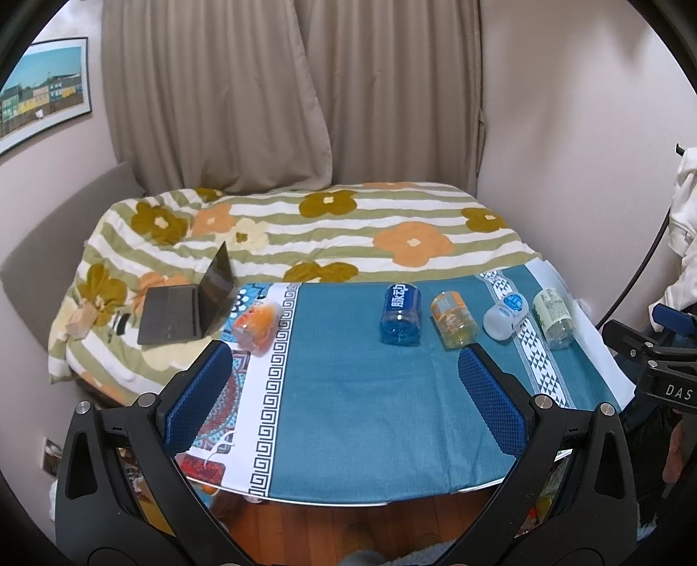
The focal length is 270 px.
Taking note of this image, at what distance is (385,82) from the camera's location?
116.1 cm

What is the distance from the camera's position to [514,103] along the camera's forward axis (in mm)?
923

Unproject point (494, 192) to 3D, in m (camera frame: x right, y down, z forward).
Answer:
(0.814, -0.409, 1.284)

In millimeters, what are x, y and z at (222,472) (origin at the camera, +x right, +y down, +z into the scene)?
(-162, 268, 245)

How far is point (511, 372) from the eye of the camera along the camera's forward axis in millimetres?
347

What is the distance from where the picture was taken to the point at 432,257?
2.915 ft

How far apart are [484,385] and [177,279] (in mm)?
1034

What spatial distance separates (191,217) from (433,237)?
115.0 centimetres

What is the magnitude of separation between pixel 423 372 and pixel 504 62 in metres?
1.443

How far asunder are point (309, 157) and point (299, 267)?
72.8 centimetres

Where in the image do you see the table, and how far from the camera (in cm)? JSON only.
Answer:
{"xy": [370, 418], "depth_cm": 31.8}

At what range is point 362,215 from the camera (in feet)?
3.630

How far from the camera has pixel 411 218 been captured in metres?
1.083

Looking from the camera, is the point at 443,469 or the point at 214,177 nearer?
the point at 443,469

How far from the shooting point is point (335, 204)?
117.5 cm

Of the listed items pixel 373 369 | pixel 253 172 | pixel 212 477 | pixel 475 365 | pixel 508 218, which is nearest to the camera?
pixel 475 365

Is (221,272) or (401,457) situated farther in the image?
(221,272)

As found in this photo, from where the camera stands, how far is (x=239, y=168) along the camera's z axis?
1403 mm
